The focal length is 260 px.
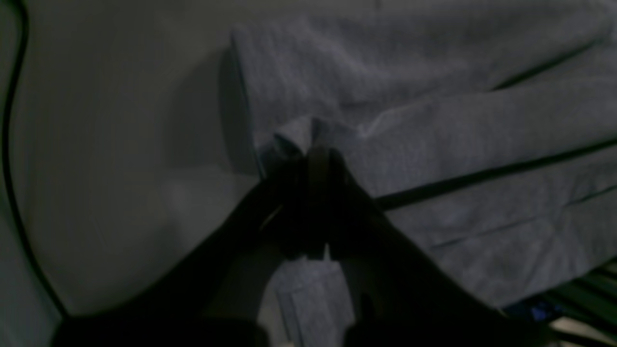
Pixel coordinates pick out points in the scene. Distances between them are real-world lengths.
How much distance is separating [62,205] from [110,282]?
5.2 centimetres

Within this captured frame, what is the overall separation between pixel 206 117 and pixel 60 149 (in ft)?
0.263

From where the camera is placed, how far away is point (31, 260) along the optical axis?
0.146m

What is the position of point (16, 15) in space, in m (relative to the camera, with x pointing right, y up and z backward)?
(-0.154, 0.083, -0.130)

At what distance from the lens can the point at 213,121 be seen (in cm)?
15.5

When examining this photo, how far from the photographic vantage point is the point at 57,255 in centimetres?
14.8

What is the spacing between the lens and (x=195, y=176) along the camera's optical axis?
15.7 centimetres

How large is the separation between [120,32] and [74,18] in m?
0.024

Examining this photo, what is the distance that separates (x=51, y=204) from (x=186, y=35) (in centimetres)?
12.1

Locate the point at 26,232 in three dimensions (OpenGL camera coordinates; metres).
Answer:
(-0.162, -0.032, -0.144)

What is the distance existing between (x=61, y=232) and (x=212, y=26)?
14.6cm

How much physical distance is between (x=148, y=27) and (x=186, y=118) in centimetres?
5.2

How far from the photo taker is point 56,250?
147 millimetres

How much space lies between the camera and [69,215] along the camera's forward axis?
0.147 metres

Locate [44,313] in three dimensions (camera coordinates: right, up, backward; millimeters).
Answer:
(-157, -80, -149)

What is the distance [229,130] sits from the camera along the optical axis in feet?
0.517

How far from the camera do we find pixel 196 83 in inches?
5.93

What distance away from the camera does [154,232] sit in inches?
6.14
